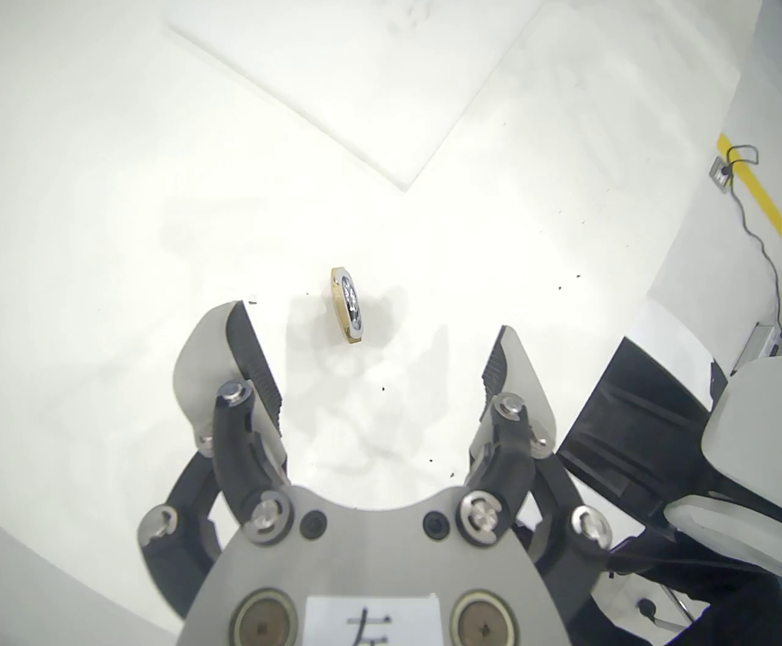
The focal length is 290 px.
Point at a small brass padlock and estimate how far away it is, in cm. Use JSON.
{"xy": [347, 303], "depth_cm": 17.0}
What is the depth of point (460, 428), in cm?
22.7
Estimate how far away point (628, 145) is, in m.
0.245
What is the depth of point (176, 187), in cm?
18.2
